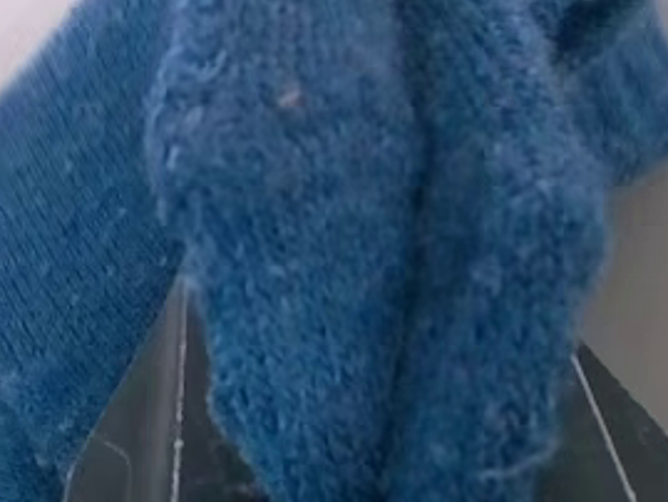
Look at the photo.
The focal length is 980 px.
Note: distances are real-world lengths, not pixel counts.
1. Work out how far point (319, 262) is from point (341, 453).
1.2 cm
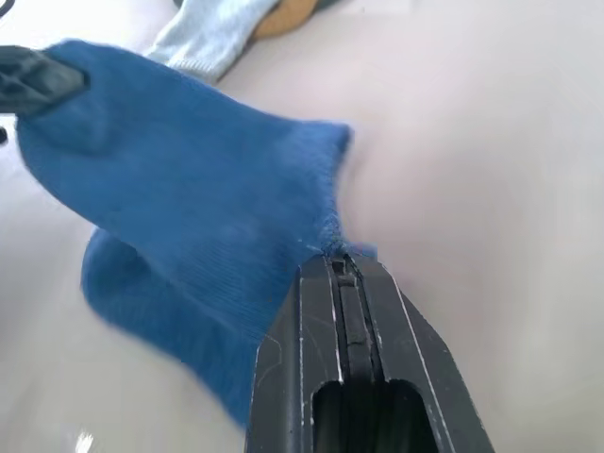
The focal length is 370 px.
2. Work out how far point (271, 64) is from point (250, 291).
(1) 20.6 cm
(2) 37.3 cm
1
